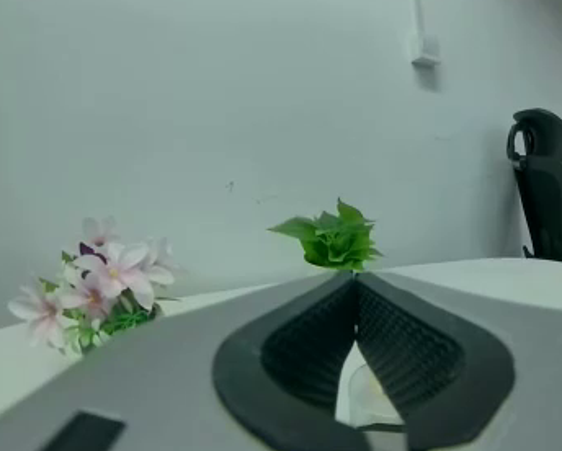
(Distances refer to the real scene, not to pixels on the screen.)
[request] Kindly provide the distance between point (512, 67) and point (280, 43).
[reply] 1.046m or so.
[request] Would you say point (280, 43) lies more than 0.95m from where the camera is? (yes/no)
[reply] no
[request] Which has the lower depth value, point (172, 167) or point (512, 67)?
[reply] That's point (172, 167).
